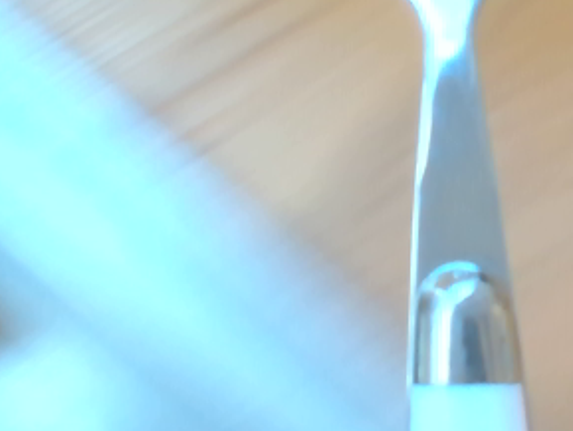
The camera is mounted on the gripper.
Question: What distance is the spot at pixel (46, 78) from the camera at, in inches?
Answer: 11.9 in.

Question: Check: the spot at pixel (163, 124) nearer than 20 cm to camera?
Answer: No.

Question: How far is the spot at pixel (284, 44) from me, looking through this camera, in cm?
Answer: 29.6 cm.

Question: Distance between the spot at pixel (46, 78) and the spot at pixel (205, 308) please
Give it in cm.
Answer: 7.1 cm.

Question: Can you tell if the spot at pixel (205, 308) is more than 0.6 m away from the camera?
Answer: No.

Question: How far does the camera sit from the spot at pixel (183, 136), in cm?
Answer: 30.1 cm.

